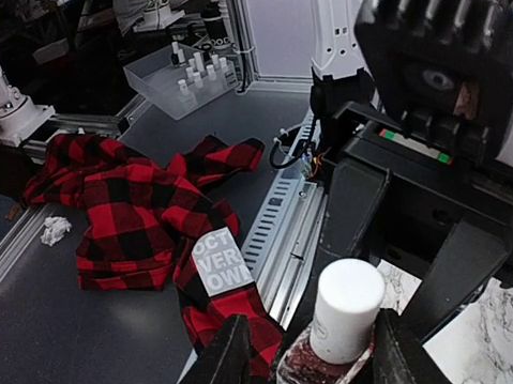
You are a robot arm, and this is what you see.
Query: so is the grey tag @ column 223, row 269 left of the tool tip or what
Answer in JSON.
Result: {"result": true}
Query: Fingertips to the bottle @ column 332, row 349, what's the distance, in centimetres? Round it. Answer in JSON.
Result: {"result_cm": 1}
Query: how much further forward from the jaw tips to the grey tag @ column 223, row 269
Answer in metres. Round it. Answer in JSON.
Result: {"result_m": 0.21}
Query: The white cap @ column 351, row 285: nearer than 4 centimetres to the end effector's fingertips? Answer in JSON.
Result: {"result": true}
